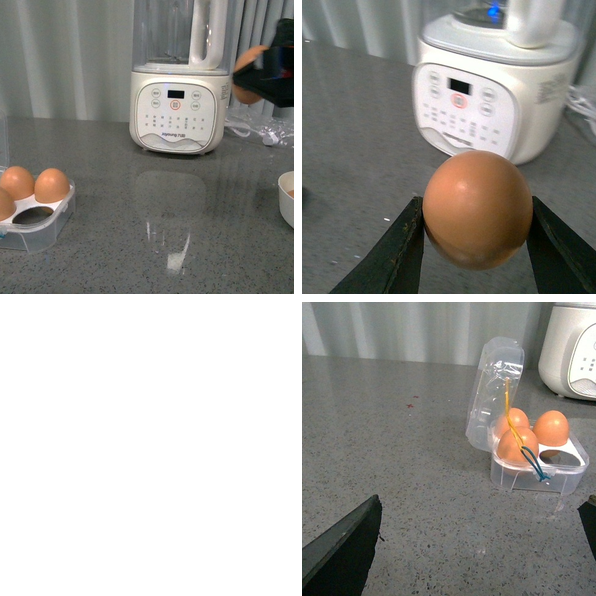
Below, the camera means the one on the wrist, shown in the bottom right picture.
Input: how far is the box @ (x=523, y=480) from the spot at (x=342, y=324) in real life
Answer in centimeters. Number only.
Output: 71.1
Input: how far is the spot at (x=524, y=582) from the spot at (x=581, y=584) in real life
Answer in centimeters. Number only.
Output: 4.2
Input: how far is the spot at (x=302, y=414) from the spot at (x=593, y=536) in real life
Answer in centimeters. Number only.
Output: 42.9
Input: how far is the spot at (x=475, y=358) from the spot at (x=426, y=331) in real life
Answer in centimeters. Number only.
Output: 15.8
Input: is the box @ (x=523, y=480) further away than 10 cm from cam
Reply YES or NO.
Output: YES.
